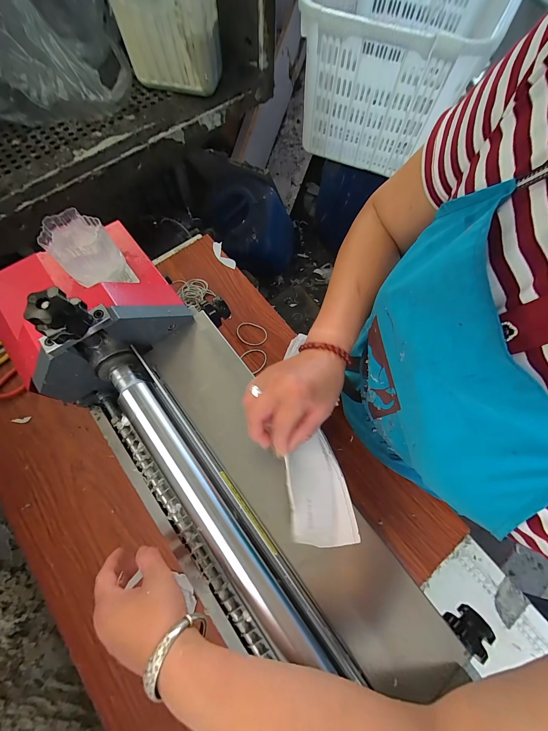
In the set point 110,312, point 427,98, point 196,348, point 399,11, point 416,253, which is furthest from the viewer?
point 399,11

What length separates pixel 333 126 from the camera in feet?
2.939

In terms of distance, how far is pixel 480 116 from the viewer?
0.720 ft

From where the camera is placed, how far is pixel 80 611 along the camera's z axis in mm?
451

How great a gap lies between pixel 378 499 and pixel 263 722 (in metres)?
0.384

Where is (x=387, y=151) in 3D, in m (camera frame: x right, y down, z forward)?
(0.362, -0.683, 0.912)

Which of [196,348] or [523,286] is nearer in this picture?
[523,286]

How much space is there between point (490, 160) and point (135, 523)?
63.8 cm

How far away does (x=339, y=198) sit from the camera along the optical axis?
120.7cm

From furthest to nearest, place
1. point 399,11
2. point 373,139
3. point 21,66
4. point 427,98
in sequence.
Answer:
point 399,11 > point 373,139 > point 427,98 > point 21,66

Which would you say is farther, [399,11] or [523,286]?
[399,11]

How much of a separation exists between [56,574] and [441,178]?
0.735 meters

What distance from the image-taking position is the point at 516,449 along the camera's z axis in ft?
0.589

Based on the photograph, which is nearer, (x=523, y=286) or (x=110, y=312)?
(x=523, y=286)

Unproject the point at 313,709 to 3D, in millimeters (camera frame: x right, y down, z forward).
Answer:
(27, 232, 193)

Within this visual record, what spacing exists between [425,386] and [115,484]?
0.529 meters

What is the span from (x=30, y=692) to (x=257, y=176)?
138.3cm

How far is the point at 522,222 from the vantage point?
18.1cm

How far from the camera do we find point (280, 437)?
294mm

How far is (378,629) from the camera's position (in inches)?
15.42

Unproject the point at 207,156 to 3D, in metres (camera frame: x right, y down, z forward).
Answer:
(-0.247, -0.777, 1.066)

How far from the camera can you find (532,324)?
0.570 feet

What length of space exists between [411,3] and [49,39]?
4.639 ft
